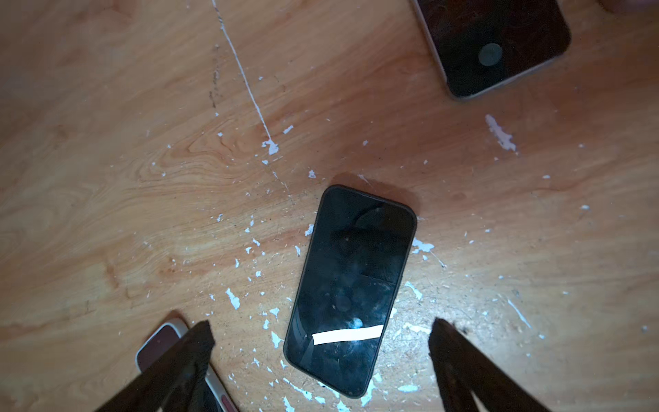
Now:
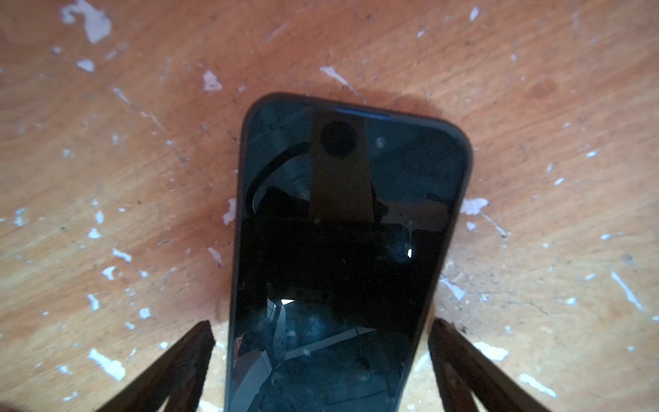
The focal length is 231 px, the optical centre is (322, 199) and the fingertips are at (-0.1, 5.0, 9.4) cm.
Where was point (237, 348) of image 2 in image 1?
[297, 303]
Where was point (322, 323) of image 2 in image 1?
[343, 292]
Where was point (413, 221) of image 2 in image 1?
[388, 247]
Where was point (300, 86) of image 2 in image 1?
[348, 181]
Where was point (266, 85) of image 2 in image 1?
[333, 179]
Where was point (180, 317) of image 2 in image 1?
[273, 279]
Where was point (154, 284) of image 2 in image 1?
[266, 259]
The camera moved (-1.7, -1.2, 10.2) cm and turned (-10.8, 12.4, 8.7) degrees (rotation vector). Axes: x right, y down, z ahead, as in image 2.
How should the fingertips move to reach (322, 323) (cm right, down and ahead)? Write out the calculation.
Match in image 1: (343, 292)
Lens distortion: small
Corrected for the turn = (343, 292) rotated by (10.8, -12.4, -8.7) degrees = (303, 244)
Disparity in y = 244 - 323 = -79 px
Pixels from centre = 244 - 199 = 45 px
Depth = (focal length * move down - pixels from centre * move ahead) / disparity = (231 * (-1.2) - 45 * 10.2) / (-79) = (-277.2 - 459) / (-79) = -736.2 / (-79) = 9.3 cm
Right of the camera ≈ 0.0 cm
Down from the camera ≈ 4.7 cm
Offset = (right, down, depth) - fingertips = (0.0, 4.7, 9.3) - (-0.1, 5.0, 9.4) = (0.1, -0.3, -0.1) cm
Would the fingertips close on that exact spot? yes
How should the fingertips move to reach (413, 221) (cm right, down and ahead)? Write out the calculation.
Match in image 1: (388, 247)
Lens distortion: small
Corrected for the turn = (388, 247) rotated by (10.8, -12.4, -8.7) degrees = (339, 196)
Disparity in x = 339 - 413 = -74 px
Pixels from centre = 339 - 322 = 17 px
Depth = (focal length * move right - pixels from centre * move ahead) / disparity = (231 * (-1.7) - 17 * 10.2) / (-74) = (-392.7 - 173.4) / (-74) = -566.1 / (-74) = 7.7 cm
Right of the camera = (x - centre x) * depth / focal length = (413 - 322) * 7.7 / 231 = 3.0 cm
Down from the camera = (y - centre y) * depth / focal length = (221 - 199) * 7.7 / 231 = 0.7 cm
Offset = (right, down, depth) - fingertips = (3.0, 0.7, 7.7) - (-0.1, 5.0, 9.4) = (3.1, -4.3, -1.7) cm
Would the fingertips close on that exact spot? no
